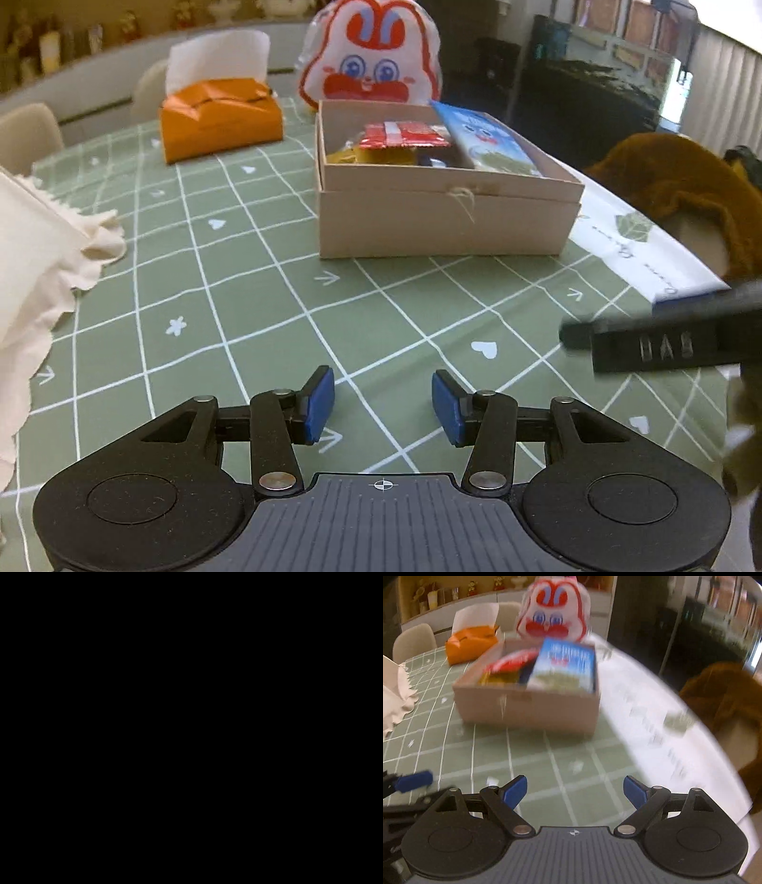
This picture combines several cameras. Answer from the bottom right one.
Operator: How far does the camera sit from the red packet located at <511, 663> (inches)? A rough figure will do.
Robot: About 9 in
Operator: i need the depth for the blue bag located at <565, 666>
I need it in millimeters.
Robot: About 243 mm
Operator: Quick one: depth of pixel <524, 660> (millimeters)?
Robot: About 241 mm
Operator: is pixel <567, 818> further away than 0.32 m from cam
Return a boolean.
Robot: False
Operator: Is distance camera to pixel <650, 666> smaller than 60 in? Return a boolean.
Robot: False
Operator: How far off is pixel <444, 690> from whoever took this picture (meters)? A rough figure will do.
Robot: About 0.29 m
